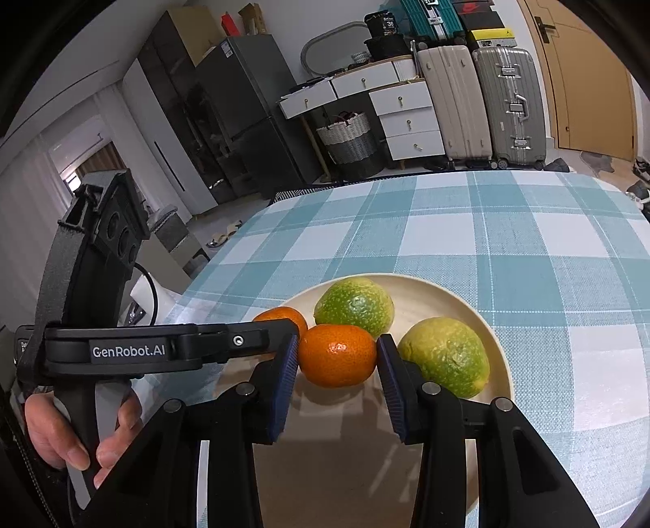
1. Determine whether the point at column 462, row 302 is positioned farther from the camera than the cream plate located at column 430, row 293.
nope
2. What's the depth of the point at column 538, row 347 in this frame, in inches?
5.0 in
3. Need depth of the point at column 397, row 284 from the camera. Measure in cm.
19.2 cm
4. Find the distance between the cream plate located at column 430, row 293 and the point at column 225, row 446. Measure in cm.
16.3 cm
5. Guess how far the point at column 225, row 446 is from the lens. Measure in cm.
4.9 cm
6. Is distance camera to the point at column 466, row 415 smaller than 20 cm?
yep
